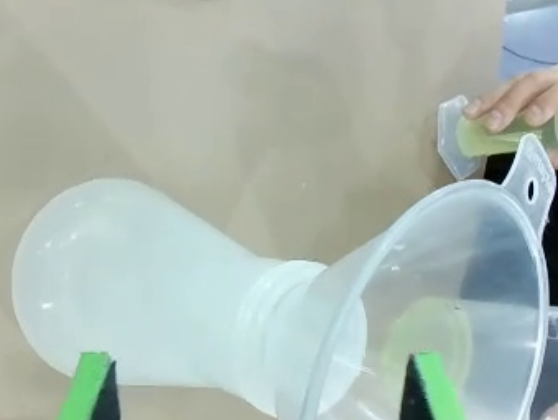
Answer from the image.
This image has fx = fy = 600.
Could you estimate how far the point at (168, 25) is from the camera? Answer in cm. Just the number.
32

Report the depth value at the flask at (139, 292). Answer in cm. Just the number.
31

What's the depth to the point at (157, 185)? Answer in cm. Just the number.
32

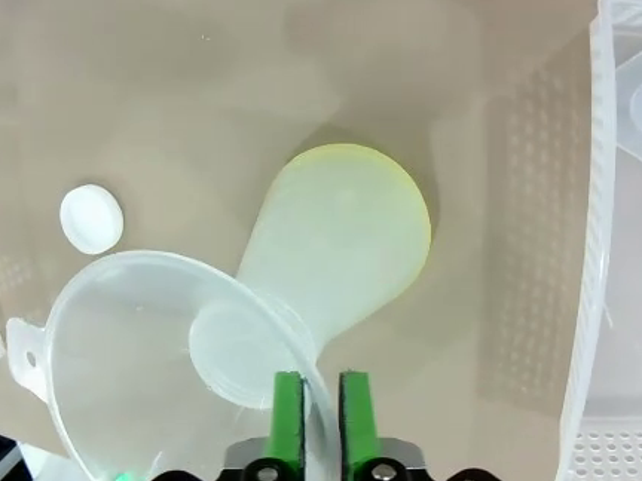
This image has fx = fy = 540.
Could you estimate how far the funnel at (150, 354) is from the camera? Answer in cm. Just the number.
17

Report the depth value at the point at (116, 453). Answer in cm. Just the number.
16

What's the depth to the point at (244, 370)? Answer in cm. Just the number.
18

